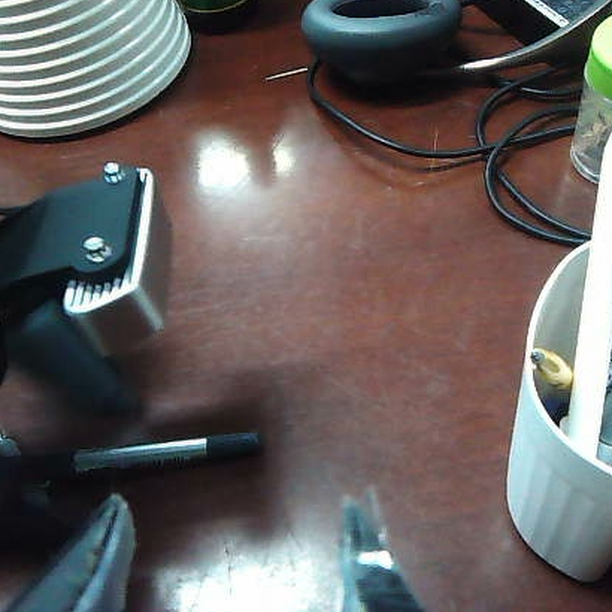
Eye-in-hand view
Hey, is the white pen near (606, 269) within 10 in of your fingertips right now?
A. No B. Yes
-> B.
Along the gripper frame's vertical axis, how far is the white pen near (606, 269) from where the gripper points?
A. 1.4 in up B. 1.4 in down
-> B.
